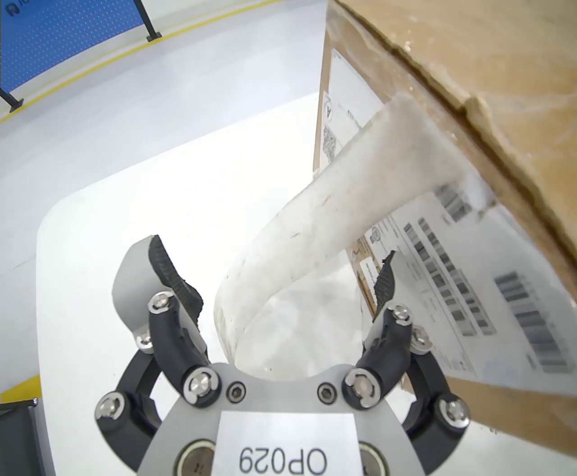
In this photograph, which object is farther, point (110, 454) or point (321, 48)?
point (321, 48)

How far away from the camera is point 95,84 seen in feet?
5.383

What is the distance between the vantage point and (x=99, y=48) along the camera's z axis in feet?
5.814

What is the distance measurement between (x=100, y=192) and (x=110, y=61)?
8.218ft

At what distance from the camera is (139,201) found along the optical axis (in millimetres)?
269

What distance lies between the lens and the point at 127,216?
0.858 feet

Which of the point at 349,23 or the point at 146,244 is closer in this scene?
the point at 146,244

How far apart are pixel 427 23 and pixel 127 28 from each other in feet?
9.378

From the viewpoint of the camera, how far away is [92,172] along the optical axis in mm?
1235

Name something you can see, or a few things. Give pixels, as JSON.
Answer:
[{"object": "peeled white tape strip", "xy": [360, 194]}]

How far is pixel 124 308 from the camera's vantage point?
0.073 meters

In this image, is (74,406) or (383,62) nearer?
(383,62)

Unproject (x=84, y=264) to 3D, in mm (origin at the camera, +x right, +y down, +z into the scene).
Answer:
(-227, 25, 239)

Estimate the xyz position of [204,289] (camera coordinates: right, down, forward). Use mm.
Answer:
(-76, 47, 217)

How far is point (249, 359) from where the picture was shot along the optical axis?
186mm

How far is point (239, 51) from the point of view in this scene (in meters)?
1.589

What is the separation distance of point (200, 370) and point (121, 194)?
300 mm

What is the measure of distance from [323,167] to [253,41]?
210.0cm
